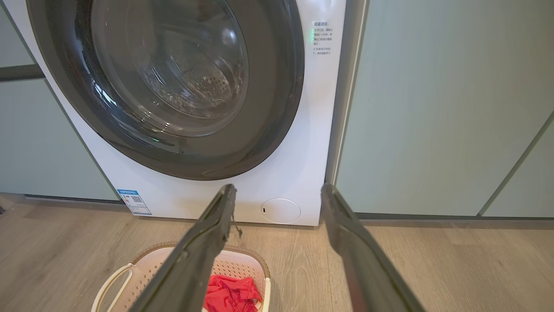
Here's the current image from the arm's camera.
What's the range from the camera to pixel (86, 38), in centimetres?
37.7

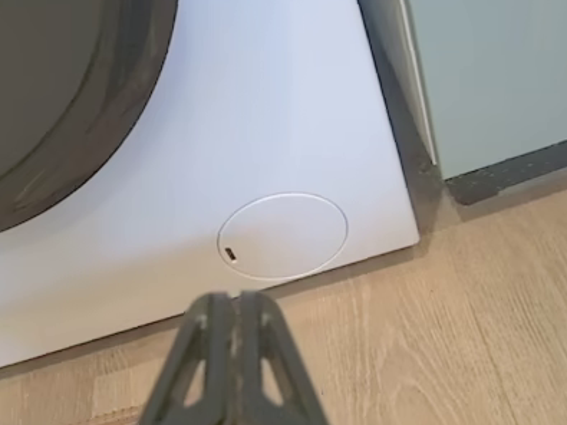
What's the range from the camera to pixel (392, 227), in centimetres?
62.5

